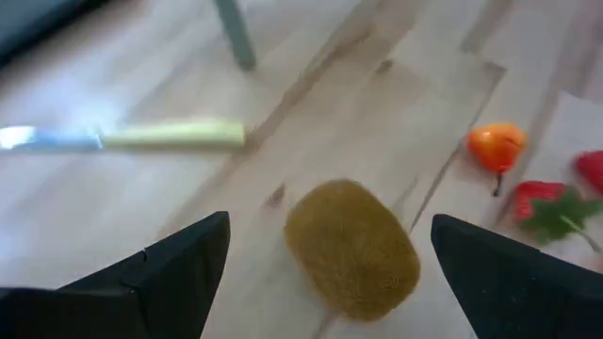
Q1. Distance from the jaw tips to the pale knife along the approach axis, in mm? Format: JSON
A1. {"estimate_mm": 120}

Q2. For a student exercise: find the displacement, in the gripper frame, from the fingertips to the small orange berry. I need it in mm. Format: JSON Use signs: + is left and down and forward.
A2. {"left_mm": -111, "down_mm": -6, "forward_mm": 87}

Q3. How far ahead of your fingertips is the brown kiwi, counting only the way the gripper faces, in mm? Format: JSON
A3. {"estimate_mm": 22}

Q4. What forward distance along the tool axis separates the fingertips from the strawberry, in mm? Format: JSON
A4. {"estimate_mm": 57}

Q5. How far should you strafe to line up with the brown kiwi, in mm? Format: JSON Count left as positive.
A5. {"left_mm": -11}

